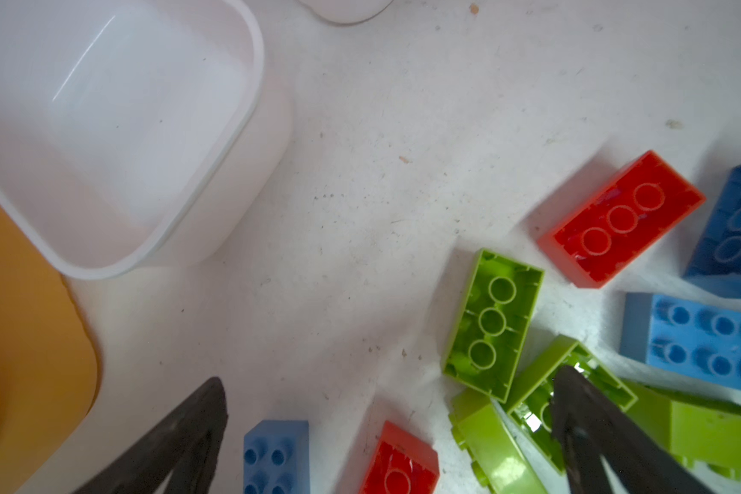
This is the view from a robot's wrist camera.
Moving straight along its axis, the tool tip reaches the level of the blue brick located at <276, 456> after 0.029 m.
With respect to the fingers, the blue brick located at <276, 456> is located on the left.
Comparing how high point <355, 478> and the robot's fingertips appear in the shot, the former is lower.
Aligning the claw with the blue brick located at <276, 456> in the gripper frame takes 0.047 m to the left and 0.085 m down.
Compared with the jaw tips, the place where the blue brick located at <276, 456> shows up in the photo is lower.
